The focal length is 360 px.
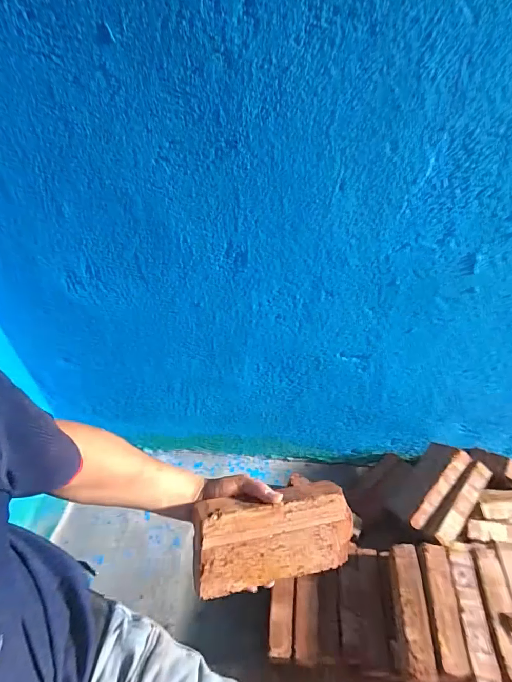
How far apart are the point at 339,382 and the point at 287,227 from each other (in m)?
0.422

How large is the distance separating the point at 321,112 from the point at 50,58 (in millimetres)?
386

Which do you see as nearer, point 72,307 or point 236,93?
point 236,93

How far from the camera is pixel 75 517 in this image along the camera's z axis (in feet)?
3.321

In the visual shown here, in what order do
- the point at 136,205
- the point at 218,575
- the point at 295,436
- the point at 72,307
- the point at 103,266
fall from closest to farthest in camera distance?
the point at 218,575 < the point at 136,205 < the point at 103,266 < the point at 72,307 < the point at 295,436

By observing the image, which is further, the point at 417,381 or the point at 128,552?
the point at 128,552

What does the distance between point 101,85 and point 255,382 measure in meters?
0.660

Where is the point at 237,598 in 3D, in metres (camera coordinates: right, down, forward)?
(-0.044, 0.629, 0.869)

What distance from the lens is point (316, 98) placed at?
510mm

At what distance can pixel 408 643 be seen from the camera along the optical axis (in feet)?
2.134

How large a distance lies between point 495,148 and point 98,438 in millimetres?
700

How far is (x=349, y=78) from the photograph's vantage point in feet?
1.620

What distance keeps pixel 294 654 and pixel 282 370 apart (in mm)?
582

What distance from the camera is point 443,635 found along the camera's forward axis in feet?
2.176

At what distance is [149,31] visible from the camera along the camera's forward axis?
0.462 metres

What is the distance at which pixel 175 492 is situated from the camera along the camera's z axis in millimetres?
488

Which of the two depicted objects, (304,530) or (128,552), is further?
(128,552)

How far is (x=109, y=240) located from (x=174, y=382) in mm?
408

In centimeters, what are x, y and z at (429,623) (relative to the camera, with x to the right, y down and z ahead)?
(32.5, 53.1, 66.9)

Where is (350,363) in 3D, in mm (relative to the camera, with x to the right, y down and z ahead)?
(222, 53, 841)

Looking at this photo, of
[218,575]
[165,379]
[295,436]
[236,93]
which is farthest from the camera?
[295,436]

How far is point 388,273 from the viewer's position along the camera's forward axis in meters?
0.671

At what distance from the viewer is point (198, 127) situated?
0.546 metres
